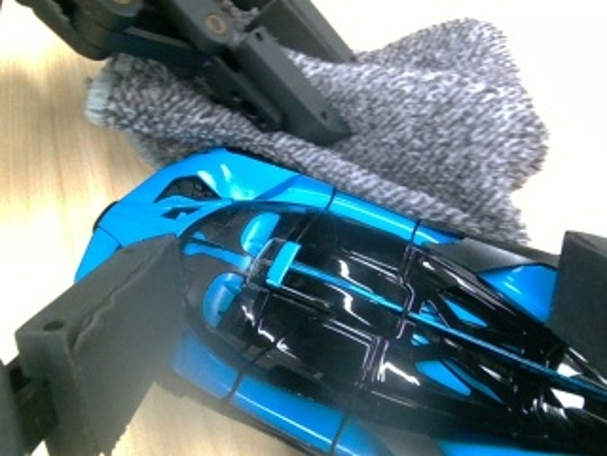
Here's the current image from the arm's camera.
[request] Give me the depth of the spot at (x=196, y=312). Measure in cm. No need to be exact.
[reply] I'd estimate 9 centimetres.
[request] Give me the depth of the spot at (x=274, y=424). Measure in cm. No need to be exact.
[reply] I'd estimate 8 centimetres.
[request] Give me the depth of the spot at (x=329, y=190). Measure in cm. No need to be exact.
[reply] I'd estimate 11 centimetres.
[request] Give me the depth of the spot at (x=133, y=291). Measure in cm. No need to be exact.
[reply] I'd estimate 7 centimetres.
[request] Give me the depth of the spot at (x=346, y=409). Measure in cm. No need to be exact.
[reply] I'd estimate 8 centimetres.
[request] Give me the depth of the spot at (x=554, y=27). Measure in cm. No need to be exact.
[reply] I'd estimate 18 centimetres.
